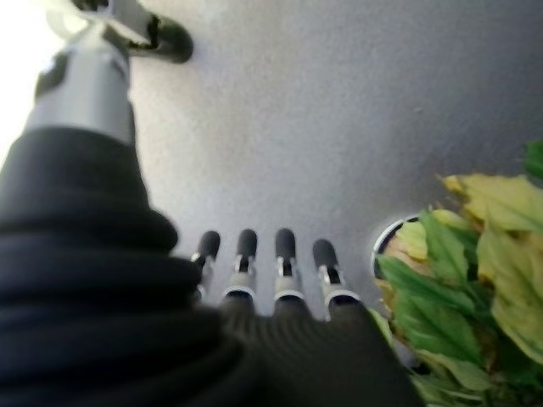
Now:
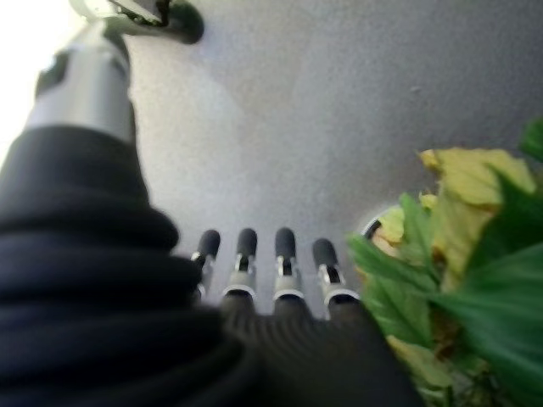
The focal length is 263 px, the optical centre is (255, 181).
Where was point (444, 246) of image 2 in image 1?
[492, 274]
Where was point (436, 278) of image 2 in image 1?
[473, 296]
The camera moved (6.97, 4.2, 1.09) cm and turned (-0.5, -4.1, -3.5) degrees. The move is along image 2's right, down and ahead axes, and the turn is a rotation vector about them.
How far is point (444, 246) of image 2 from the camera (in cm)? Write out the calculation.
Match in image 1: (492, 274)
Lens distortion: too large to triangulate
Depth ~ 21.1 cm
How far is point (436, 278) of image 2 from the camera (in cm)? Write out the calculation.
Match in image 1: (473, 296)
Lens distortion: too large to triangulate
Depth ~ 27.3 cm
